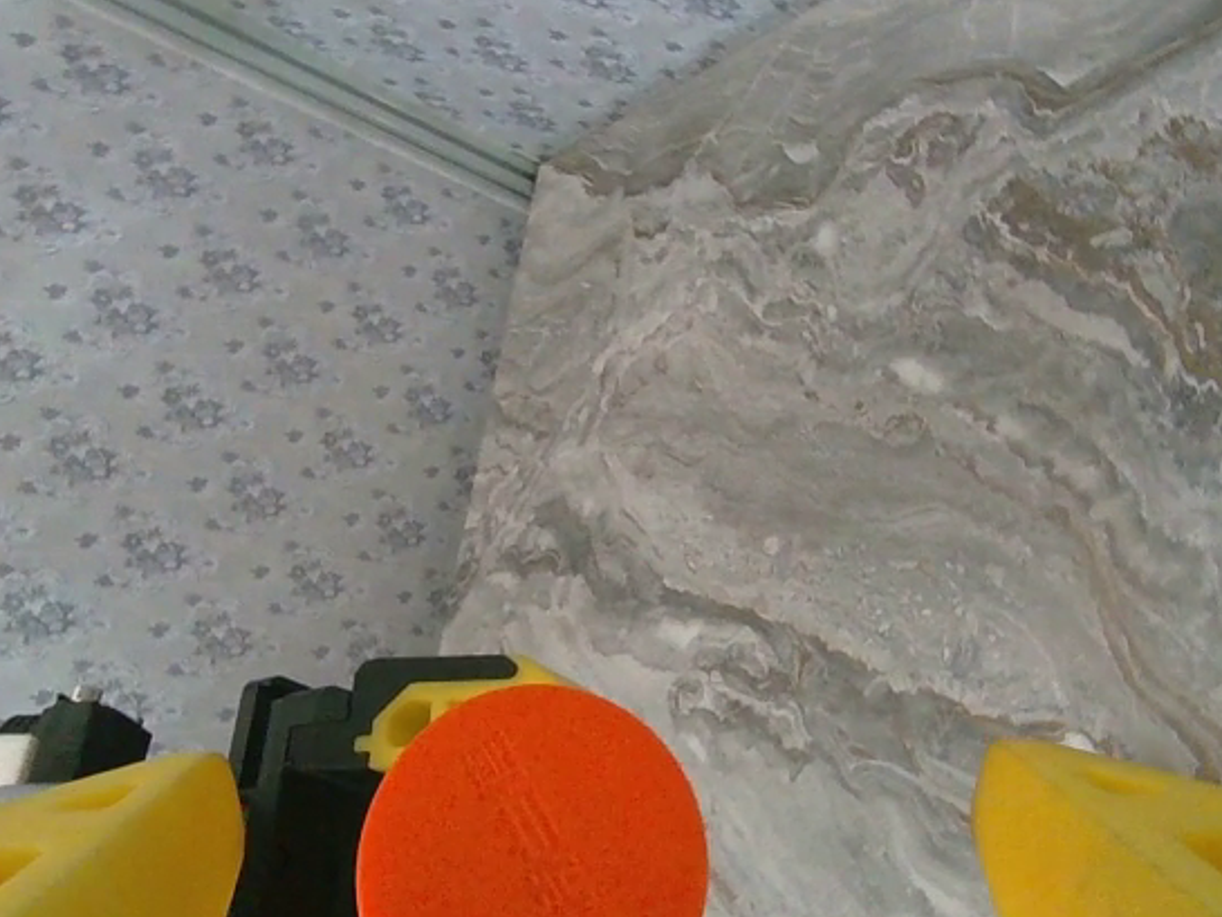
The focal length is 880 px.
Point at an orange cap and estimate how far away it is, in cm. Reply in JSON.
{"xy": [532, 859], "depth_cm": 12.6}
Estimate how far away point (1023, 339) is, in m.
0.37
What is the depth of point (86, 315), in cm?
65.5
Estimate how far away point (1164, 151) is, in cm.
34.2
